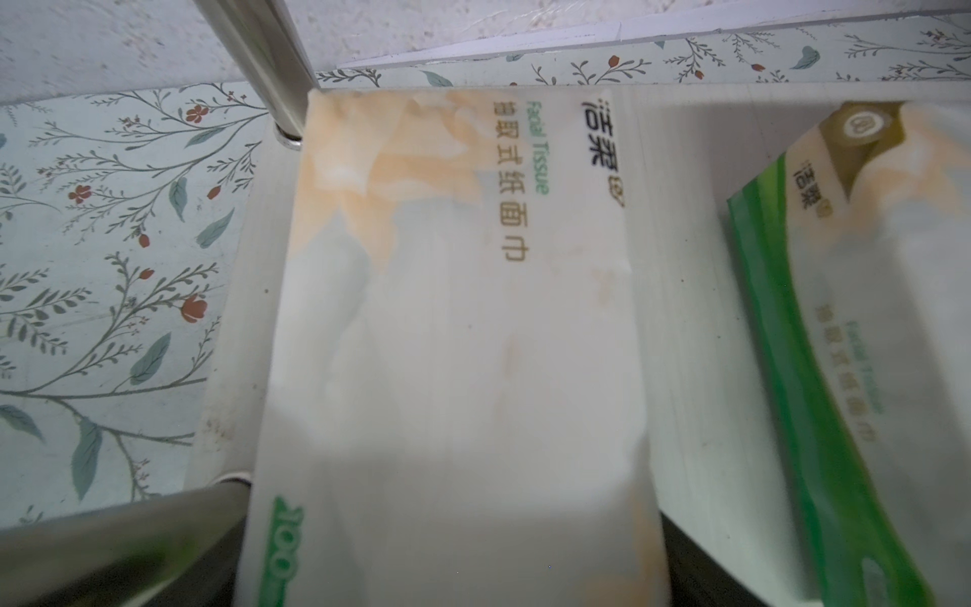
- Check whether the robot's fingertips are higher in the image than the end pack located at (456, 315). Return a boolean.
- false
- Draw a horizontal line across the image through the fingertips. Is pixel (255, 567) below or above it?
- below
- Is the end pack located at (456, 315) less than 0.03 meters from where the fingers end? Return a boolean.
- false
